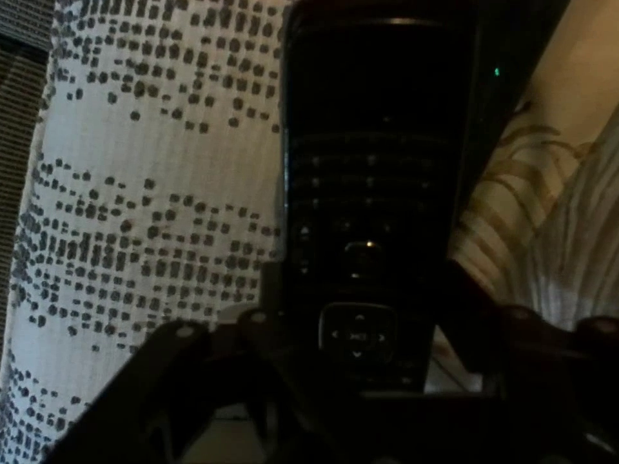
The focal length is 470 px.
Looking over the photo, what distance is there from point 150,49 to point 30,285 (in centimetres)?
14.0

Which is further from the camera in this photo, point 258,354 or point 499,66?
point 499,66

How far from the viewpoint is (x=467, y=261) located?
213 mm

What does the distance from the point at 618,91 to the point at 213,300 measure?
0.652ft

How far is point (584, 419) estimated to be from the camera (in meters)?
0.083

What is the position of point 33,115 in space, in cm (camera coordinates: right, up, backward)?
(-22.6, 9.6, -37.5)

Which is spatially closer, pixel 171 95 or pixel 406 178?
pixel 406 178

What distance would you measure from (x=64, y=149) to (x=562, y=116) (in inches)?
9.13

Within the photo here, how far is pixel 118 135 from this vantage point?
0.224m

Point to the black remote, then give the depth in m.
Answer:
(373, 193), 0.150 m

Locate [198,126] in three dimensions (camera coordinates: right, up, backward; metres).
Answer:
(-0.053, 0.050, -0.222)

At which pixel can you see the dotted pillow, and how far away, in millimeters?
(150, 257), 231 millimeters

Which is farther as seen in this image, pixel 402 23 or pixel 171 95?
pixel 171 95

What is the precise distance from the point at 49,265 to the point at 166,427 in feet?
0.593

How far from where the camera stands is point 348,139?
5.71 inches

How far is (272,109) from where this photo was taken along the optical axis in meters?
0.221

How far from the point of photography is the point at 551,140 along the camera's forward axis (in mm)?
207

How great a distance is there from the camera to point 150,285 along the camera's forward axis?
0.233 meters

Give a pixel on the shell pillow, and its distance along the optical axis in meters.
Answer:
[589,219], 0.180 meters

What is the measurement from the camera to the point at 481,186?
0.719 ft
